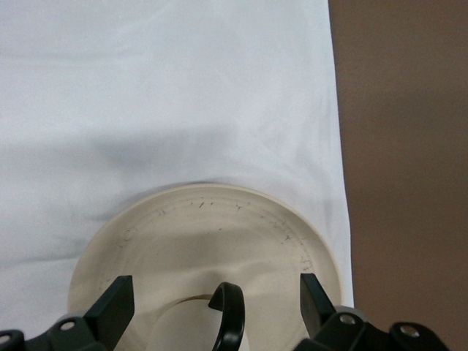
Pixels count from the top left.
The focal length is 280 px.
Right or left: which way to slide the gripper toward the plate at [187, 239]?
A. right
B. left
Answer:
B
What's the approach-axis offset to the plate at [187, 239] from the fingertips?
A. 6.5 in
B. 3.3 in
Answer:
B
